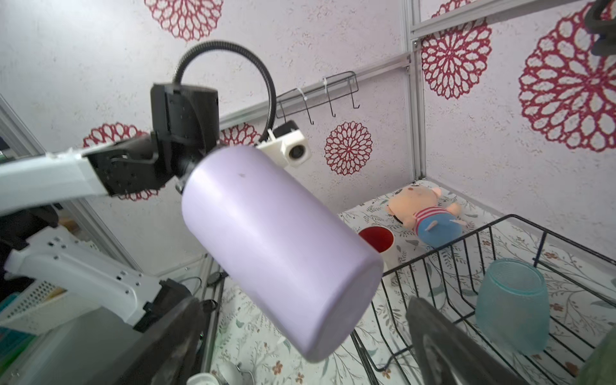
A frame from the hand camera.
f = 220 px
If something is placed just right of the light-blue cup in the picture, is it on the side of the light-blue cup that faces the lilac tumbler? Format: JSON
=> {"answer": "no"}
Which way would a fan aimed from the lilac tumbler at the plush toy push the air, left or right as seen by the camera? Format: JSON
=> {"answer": "right"}
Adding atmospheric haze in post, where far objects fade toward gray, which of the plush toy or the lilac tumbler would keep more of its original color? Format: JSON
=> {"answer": "the lilac tumbler"}
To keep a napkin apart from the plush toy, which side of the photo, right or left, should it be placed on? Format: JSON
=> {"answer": "left"}
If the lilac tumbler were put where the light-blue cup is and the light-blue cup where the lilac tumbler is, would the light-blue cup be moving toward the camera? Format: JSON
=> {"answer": "yes"}
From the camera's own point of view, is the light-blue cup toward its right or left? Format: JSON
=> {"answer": "right"}
